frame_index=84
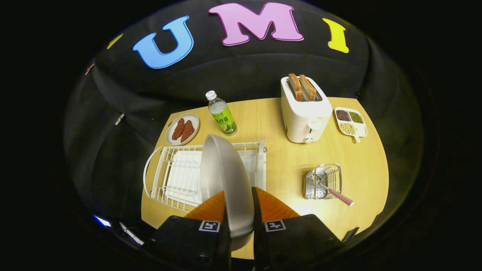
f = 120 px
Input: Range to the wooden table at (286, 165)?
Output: roughly 14.5 in
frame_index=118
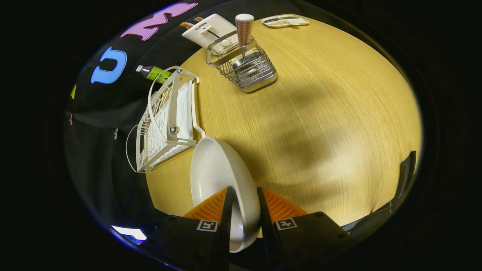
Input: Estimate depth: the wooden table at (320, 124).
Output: roughly 5.4 in
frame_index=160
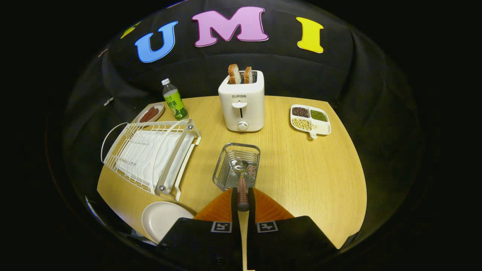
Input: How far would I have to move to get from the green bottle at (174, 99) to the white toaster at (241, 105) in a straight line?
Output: roughly 11.1 in
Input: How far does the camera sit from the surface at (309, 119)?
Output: roughly 15.2 in
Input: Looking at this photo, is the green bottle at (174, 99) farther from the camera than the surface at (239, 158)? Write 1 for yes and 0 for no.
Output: 1
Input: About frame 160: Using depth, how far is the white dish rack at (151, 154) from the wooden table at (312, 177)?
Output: roughly 20.1 in
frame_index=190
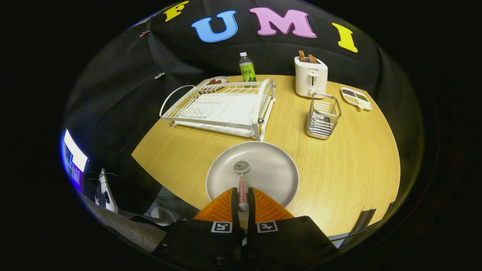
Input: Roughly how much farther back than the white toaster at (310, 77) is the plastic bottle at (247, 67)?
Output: roughly 4.5 in
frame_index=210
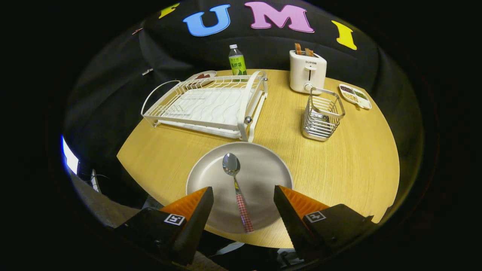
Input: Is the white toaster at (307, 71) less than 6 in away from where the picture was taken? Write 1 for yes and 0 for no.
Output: 0
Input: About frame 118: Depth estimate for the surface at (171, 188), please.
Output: roughly 12.3 in
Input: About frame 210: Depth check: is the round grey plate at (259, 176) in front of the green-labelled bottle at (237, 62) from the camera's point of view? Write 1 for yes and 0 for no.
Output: 1
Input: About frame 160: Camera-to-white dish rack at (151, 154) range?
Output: roughly 13.4 in
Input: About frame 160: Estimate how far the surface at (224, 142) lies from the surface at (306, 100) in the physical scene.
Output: roughly 17.8 in
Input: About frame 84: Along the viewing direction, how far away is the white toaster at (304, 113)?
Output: roughly 11.0 in
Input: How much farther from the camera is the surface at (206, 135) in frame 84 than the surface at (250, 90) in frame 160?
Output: 9.3 in
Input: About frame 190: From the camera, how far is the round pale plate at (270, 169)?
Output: roughly 10.4 in
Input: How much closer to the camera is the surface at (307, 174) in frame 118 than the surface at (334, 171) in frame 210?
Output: 2.5 in
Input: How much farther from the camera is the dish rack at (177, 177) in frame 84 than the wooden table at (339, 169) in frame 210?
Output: 8.5 in
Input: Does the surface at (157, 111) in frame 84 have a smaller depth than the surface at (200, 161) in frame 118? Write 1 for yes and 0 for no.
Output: 0
